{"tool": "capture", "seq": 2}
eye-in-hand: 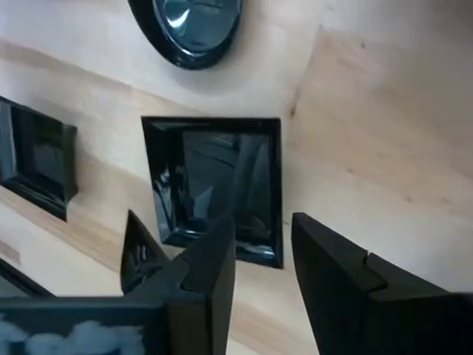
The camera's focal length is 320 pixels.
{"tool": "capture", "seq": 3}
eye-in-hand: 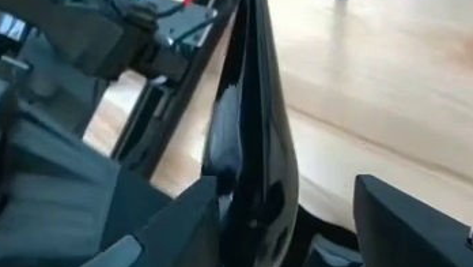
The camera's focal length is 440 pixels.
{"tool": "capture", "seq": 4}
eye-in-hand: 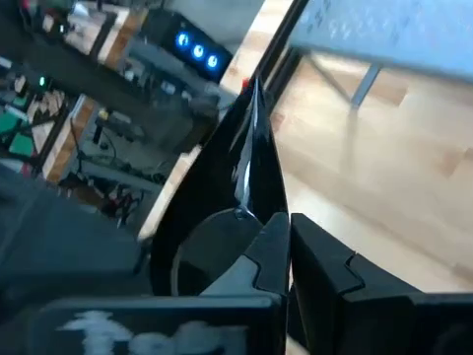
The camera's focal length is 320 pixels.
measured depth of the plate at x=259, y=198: 13.0 centimeters.
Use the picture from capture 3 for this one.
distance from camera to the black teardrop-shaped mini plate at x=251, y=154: 11.6 centimeters.
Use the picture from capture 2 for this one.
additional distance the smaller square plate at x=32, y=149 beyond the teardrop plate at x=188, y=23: 6.2 centimeters.
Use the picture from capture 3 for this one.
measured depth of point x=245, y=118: 11.6 centimeters.
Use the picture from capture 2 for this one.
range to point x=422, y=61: 9.9 centimeters.
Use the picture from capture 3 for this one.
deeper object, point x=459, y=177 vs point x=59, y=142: Point x=459, y=177.
